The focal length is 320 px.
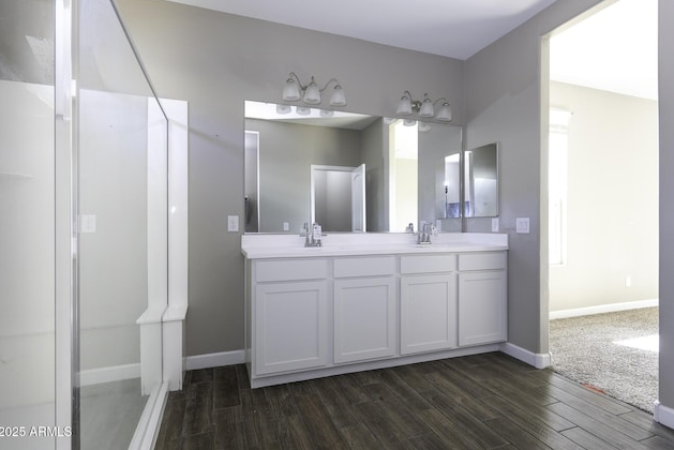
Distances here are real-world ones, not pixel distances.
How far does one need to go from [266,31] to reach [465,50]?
1.76 metres

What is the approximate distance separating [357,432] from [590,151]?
3861mm

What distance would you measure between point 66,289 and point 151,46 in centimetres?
211

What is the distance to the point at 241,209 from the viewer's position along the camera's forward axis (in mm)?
2419

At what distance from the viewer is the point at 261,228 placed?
8.09 ft

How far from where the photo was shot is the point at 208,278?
2.34 m

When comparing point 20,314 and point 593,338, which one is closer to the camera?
point 20,314

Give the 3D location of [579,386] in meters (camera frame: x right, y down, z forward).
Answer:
(1.53, 1.02, 2.05)

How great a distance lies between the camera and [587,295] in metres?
3.59

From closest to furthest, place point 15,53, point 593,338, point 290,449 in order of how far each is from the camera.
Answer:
1. point 15,53
2. point 290,449
3. point 593,338

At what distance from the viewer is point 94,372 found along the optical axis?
103 cm

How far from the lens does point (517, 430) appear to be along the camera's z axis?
1608mm

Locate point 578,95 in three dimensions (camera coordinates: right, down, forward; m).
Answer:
(2.68, -1.43, 3.58)

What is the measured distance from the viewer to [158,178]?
2000 mm

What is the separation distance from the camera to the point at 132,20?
7.24 feet

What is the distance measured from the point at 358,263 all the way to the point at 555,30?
212 centimetres

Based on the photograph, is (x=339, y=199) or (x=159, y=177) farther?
(x=339, y=199)

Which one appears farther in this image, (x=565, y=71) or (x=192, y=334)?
(x=565, y=71)

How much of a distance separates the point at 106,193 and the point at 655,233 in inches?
214

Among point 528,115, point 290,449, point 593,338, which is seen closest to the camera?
point 290,449

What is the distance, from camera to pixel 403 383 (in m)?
2.10

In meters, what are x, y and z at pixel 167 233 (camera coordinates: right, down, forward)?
(-1.15, 0.05, 2.21)

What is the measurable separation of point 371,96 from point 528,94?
1.21 meters
